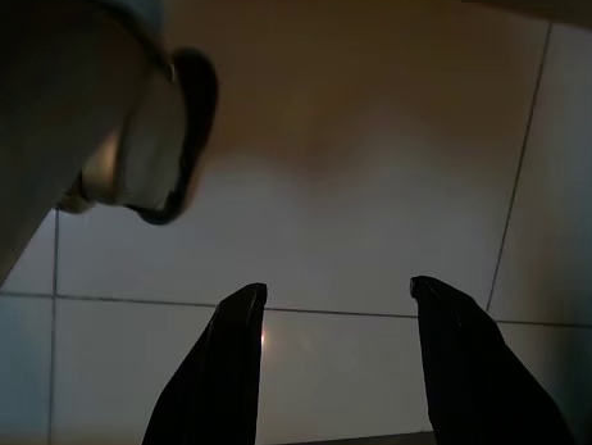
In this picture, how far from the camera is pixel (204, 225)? about 59.3 centimeters
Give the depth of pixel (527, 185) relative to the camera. about 64.8 centimeters
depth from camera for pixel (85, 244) about 58.2 centimeters
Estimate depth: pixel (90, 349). about 61.3 centimeters
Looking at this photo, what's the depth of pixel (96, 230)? about 58.0 centimeters
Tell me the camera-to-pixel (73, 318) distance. about 60.2 centimeters
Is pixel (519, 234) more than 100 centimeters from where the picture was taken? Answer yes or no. no
